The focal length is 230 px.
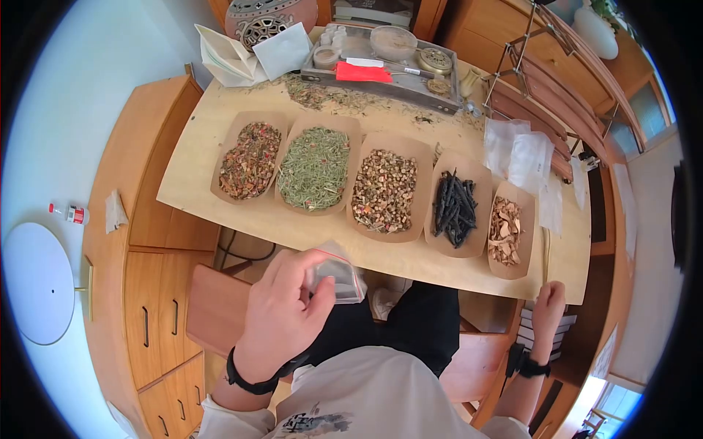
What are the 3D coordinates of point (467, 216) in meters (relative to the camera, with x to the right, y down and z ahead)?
(0.205, -0.002, 0.340)

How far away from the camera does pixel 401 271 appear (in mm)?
345

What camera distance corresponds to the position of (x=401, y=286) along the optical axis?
3.350 feet

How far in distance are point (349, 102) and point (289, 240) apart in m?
0.27

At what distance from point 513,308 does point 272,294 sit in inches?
41.55

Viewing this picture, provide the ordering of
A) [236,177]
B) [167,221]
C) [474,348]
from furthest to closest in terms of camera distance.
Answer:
[167,221] > [474,348] > [236,177]

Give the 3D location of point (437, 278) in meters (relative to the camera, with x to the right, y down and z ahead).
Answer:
(0.152, 0.101, 0.342)

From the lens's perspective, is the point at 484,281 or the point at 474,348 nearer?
the point at 484,281

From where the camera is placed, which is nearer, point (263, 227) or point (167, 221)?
point (263, 227)

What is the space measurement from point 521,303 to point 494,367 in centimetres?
36.3

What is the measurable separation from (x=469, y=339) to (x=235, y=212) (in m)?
0.75

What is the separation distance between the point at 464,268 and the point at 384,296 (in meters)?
0.69

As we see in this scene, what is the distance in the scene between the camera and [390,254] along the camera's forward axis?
0.35 m

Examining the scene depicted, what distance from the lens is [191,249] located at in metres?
0.80

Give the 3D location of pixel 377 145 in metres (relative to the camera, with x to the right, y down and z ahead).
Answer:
(0.055, -0.123, 0.370)

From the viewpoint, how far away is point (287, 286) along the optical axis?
18.1 centimetres

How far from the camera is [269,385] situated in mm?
197

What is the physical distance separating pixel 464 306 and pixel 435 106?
0.94 meters

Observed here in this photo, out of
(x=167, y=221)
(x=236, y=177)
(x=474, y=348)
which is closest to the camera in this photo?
(x=236, y=177)

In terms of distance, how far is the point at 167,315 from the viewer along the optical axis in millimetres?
655

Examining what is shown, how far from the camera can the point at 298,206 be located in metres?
0.33

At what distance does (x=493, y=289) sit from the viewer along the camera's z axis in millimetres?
337
